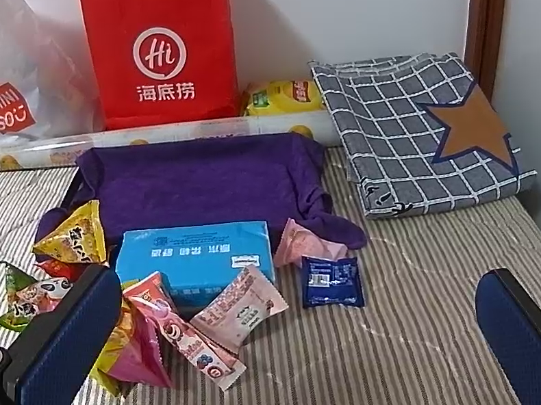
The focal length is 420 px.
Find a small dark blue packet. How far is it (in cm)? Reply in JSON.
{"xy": [326, 281], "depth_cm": 40.2}
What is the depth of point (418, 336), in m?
0.364
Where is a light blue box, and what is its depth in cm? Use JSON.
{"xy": [196, 259], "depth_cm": 38.0}
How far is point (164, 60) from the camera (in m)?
0.609
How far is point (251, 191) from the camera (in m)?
0.556
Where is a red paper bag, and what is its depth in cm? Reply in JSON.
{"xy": [159, 31], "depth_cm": 58.3}
